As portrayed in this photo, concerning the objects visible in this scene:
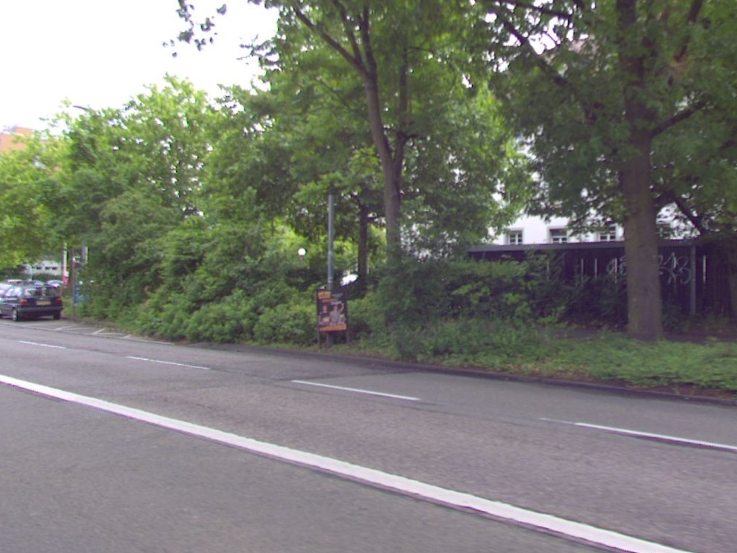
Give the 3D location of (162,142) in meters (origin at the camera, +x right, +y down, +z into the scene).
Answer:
(-9.58, -6.18, 35.75)

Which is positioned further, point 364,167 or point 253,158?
point 253,158

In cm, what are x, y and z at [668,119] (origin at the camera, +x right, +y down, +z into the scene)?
(524, -266, 1223)

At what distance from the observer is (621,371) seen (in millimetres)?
10634

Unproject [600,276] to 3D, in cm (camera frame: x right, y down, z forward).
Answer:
(717, 0, 2197)

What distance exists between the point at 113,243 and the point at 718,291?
764 inches

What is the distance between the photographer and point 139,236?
1014 inches

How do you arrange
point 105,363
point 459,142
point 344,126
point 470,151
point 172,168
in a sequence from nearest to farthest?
point 105,363, point 344,126, point 459,142, point 470,151, point 172,168

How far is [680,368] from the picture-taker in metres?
10.1

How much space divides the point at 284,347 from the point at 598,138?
8.70 meters

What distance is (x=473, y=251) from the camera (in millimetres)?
15016

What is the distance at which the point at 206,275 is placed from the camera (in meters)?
20.8

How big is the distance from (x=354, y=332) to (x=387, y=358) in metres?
2.99

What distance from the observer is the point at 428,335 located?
13943mm

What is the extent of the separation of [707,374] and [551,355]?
321 centimetres

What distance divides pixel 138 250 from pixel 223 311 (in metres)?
7.46

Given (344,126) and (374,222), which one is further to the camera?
(374,222)

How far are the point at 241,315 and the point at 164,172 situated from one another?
20730 mm

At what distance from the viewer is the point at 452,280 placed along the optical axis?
1588 cm

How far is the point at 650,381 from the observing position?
1015cm

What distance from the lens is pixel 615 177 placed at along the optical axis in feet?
42.5

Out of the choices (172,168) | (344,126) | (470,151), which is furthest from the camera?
(172,168)

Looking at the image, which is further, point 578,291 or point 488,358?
point 578,291
